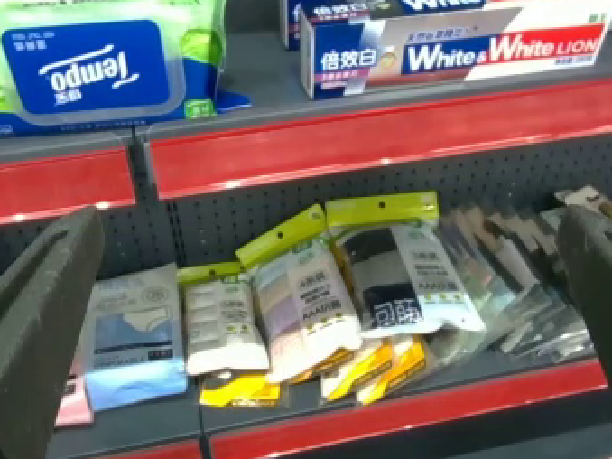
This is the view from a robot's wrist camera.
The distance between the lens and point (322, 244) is 0.796 metres.
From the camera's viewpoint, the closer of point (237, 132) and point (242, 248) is point (237, 132).
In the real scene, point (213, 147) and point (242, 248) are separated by 0.427 metres, point to point.
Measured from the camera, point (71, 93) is 0.385 metres away.
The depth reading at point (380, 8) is 0.419 metres.
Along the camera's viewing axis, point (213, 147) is 0.411 metres out.
